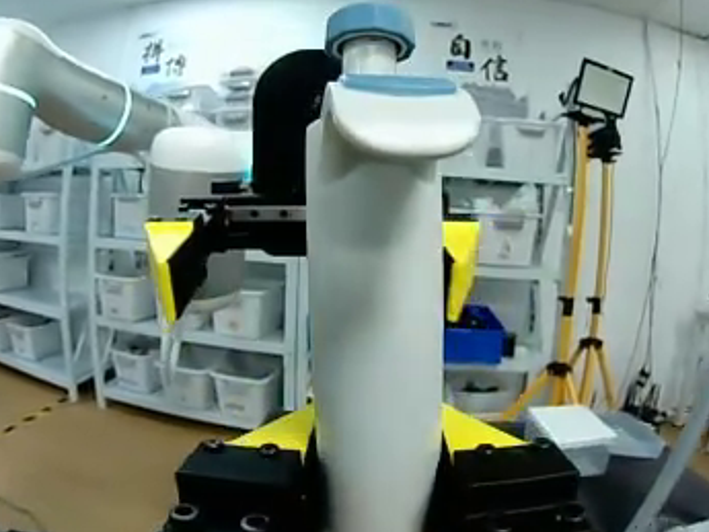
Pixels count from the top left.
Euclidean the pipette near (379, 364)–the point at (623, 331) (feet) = 9
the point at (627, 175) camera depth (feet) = 7
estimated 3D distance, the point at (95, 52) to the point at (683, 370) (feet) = 15
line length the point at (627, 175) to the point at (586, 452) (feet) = 7
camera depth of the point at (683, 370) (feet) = 7
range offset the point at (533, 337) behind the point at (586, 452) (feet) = 5
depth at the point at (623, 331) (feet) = 7
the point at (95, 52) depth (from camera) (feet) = 8
